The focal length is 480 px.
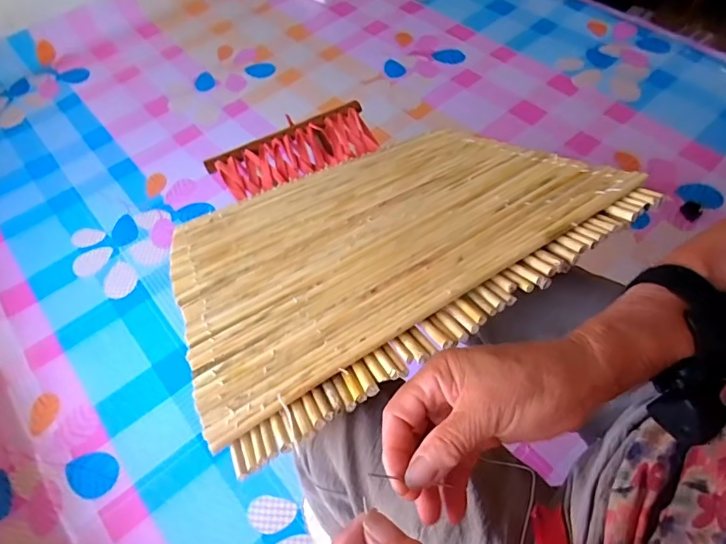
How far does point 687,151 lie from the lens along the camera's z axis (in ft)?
3.294

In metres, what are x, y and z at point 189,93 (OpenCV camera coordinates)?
(-0.452, -0.466, 1.276)

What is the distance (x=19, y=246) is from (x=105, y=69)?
0.612 metres

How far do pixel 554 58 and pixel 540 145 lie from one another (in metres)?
0.295

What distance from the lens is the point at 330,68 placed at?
4.353 feet

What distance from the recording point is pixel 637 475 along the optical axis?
324 mm

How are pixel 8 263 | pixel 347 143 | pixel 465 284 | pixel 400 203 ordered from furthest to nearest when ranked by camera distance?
pixel 8 263
pixel 347 143
pixel 400 203
pixel 465 284

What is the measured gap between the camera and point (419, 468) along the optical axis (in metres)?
0.251

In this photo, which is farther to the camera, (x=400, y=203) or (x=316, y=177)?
(x=316, y=177)

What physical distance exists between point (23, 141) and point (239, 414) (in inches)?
46.54

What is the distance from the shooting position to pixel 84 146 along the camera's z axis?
1.189 m

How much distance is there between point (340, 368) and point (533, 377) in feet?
0.586

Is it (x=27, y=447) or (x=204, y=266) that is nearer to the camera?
(x=204, y=266)

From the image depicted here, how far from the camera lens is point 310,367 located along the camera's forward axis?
39.7 cm

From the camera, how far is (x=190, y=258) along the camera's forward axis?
0.615 m

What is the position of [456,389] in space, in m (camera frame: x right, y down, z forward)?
(0.051, 0.064, 0.262)

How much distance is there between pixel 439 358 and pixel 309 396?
15.0 cm

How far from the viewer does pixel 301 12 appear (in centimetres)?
144.1

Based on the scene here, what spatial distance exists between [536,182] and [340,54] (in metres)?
0.989

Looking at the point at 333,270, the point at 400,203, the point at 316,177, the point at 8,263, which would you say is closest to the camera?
the point at 333,270

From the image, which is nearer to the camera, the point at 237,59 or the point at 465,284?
the point at 465,284

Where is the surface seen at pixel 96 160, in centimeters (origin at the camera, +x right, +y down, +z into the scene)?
(-62.5, -26.2, 116.1)

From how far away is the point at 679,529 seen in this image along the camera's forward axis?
259mm
